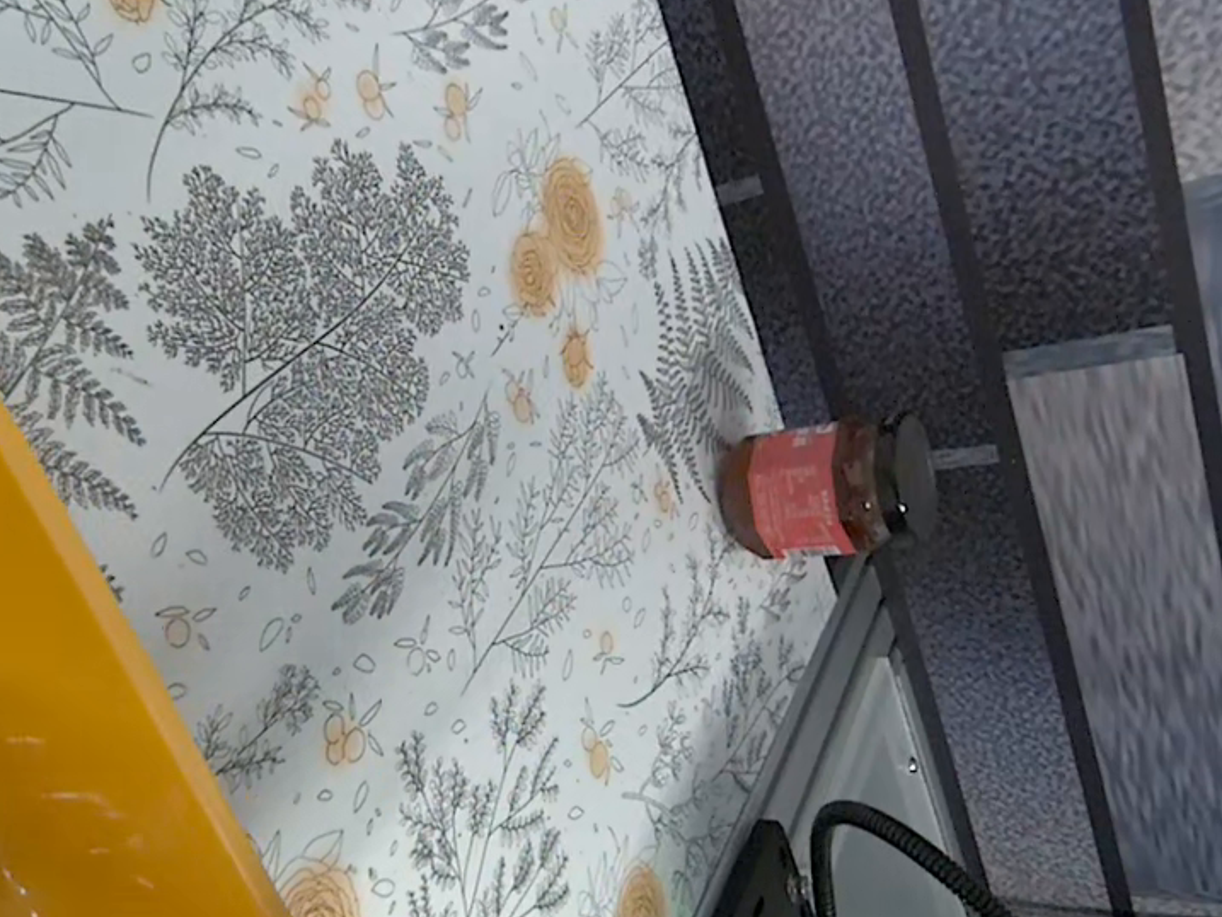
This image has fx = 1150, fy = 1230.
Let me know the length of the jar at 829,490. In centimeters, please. I'd guess 9.2 centimeters.
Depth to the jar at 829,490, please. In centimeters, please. It's 50.4 centimeters away.
